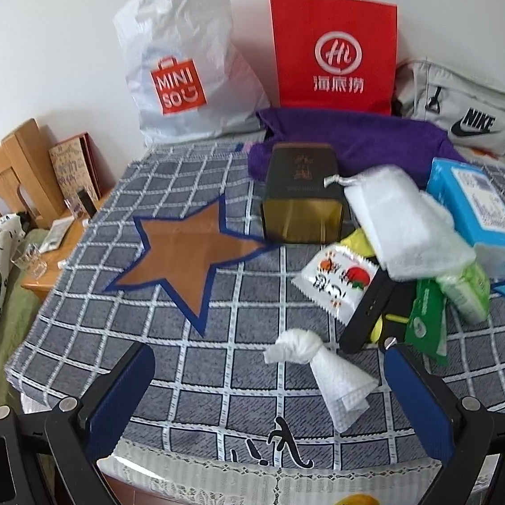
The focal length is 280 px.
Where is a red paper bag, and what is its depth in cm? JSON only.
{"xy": [334, 49], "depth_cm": 36.8}
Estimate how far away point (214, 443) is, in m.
0.174
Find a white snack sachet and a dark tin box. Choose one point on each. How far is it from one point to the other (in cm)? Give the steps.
White snack sachet: pixel (337, 279), depth ≈ 23.8 cm
Dark tin box: pixel (300, 199), depth ≈ 25.0 cm
Offset in the image plane ≈ 8.0 cm
Depth offset = 25.0 - 23.8 = 1.2 cm
Total distance = √(offset in the image plane² + depth offset²) = √(8.0² + 1.2²) = 8.1 cm
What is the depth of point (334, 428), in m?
0.176
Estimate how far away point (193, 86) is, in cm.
36.4
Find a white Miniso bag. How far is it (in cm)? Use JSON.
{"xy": [181, 63], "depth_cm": 32.7}
